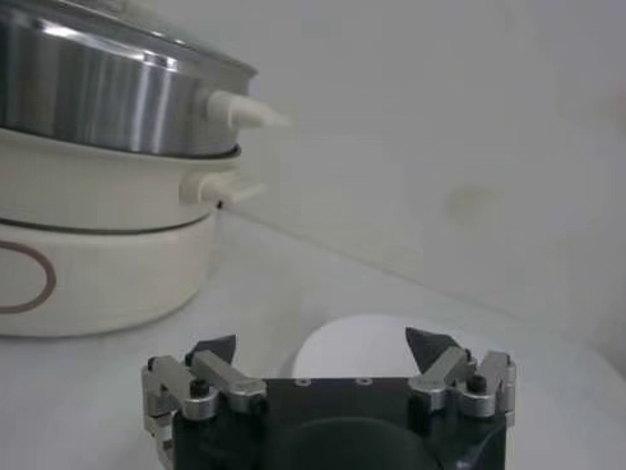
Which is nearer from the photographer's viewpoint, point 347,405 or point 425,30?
point 347,405

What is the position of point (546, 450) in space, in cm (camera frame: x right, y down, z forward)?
(19.6, 18.0, 35.0)

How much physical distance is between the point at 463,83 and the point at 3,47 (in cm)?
53.4

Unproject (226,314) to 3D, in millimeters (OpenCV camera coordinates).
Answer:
(-85, 78, 408)

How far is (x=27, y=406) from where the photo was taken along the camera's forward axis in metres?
0.247

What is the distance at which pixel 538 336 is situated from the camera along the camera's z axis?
2.007 feet

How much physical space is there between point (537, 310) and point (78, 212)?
634 mm

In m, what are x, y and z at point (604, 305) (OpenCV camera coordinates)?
(0.430, 0.104, 0.620)

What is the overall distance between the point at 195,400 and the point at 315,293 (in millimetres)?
373

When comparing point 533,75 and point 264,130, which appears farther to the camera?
point 264,130

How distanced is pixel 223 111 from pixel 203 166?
0.043m

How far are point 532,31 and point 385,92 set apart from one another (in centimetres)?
20.0

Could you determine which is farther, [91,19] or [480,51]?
[480,51]

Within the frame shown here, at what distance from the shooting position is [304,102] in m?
0.640

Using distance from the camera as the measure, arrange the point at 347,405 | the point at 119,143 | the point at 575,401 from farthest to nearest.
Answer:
1. the point at 575,401
2. the point at 119,143
3. the point at 347,405

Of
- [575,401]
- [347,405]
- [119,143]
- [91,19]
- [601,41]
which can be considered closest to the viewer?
[347,405]

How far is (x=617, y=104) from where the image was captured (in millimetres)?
554

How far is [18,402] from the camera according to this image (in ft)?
0.810

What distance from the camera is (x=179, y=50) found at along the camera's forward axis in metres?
0.266

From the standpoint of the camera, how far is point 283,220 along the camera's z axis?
68.5 cm

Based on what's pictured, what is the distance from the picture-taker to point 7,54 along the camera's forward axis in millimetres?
218

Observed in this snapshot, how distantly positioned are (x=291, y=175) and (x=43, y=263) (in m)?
0.437

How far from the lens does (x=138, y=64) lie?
0.823 ft
